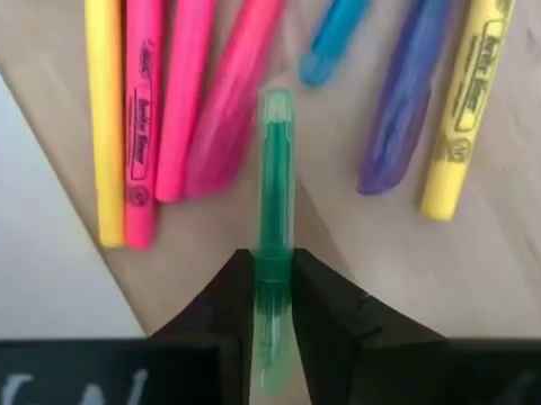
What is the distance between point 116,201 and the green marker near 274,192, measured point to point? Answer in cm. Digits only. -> 5.3
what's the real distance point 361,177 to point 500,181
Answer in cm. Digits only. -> 4.1
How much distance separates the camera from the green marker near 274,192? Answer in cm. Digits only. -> 9.3
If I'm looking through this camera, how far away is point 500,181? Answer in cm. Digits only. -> 11.4
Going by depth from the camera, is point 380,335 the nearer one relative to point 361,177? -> yes
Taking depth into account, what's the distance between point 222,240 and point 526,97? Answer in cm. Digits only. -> 9.8
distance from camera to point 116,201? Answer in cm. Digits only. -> 11.2
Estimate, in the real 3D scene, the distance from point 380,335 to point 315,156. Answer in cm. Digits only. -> 6.4
